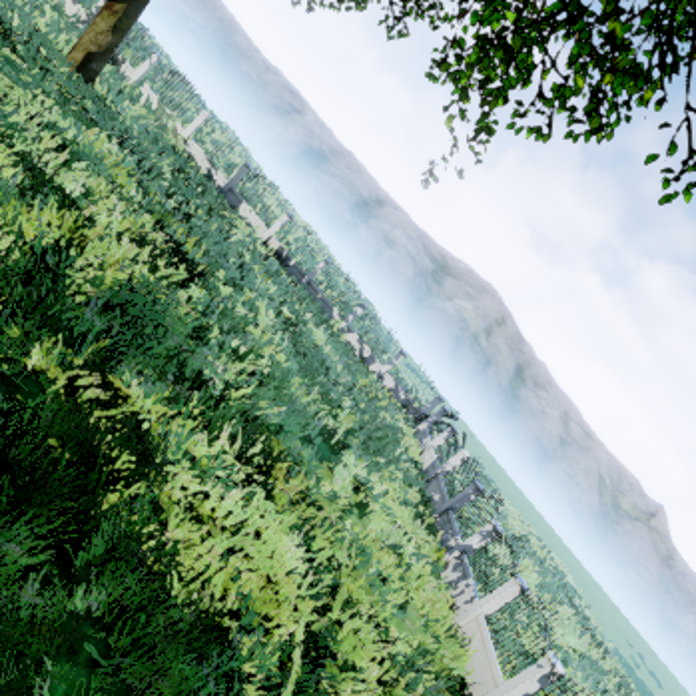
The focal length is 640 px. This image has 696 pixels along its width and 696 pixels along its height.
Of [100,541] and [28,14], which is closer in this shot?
[100,541]

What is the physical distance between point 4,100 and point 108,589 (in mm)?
13168

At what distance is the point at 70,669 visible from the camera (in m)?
5.87

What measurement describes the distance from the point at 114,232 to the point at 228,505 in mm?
7230

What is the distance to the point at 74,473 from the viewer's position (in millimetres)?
7410

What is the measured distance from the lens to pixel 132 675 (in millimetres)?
6275

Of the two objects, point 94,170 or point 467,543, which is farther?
point 467,543

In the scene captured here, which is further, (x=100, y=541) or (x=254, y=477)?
(x=254, y=477)

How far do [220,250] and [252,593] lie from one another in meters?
16.8

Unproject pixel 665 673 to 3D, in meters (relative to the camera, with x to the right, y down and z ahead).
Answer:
(34.36, 35.49, 67.05)

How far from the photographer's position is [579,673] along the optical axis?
25.1 metres

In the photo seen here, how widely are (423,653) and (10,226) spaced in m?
11.7

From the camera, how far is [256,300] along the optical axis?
2309 cm

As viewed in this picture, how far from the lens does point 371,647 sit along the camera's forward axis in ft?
36.3

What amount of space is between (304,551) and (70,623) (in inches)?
224

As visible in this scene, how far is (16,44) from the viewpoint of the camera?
66.1ft

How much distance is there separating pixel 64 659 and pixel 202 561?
2.81m

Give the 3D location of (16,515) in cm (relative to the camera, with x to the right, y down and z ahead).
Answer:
(-340, 174, 630)

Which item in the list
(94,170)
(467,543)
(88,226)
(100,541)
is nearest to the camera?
(100,541)

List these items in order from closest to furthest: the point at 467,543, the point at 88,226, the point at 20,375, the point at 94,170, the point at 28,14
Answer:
the point at 20,375 → the point at 88,226 → the point at 94,170 → the point at 467,543 → the point at 28,14

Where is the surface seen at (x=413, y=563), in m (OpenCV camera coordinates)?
(1.74, 5.78, 16.52)

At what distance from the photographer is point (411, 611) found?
48.7 feet

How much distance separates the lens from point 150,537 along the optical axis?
7.70 m
